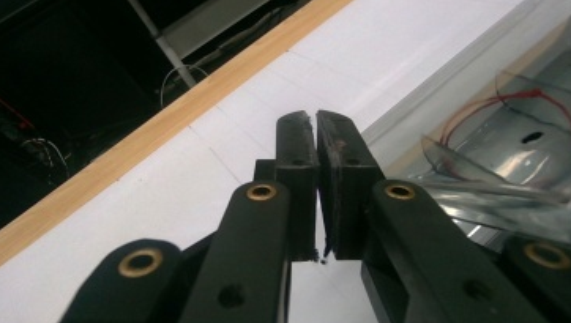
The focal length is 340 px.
Input: Tell me how far into the scene the box near 527,156 sits, measured from the camera.
a: 0.17m
b: 0.09m
Output: a
Input: In terms of distance to the camera, which is greater: pixel 305,41 or pixel 179,73?
a: pixel 179,73
b: pixel 305,41
Output: a
Input: Depth of pixel 26,152 from the viewer?
a: 6.25m
b: 3.05m
c: 1.49m
Output: c
Input: i need the depth for pixel 185,161
a: 0.29m
b: 0.63m
Output: a
Input: From the camera's point of view, is pixel 7,257 or pixel 153,254 farther away?
a: pixel 153,254
b: pixel 7,257
Output: b
Input: Range to pixel 473,22?
a: 0.15m
b: 0.05m
c: 0.26m
d: 0.08m
Output: c
Input: So how far is the box near 527,156 from pixel 153,254?
a: 0.33m
b: 0.10m
c: 0.19m
Output: c
